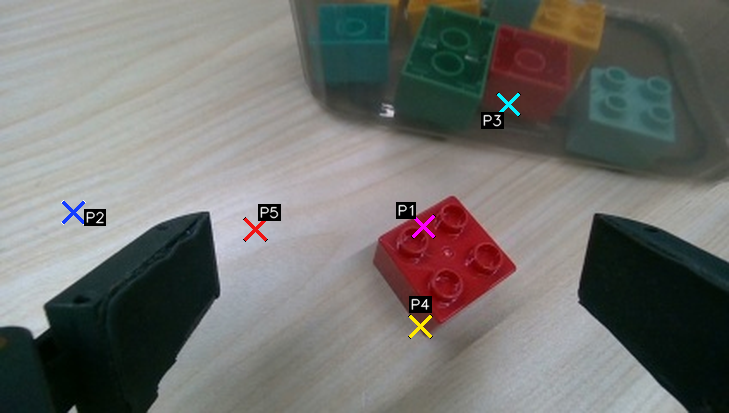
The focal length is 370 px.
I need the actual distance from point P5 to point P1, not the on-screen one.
6 centimeters
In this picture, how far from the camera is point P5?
14 centimeters
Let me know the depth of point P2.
14 centimeters
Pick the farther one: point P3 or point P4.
point P3
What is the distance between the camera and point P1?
12 centimeters
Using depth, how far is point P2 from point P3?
17 centimeters
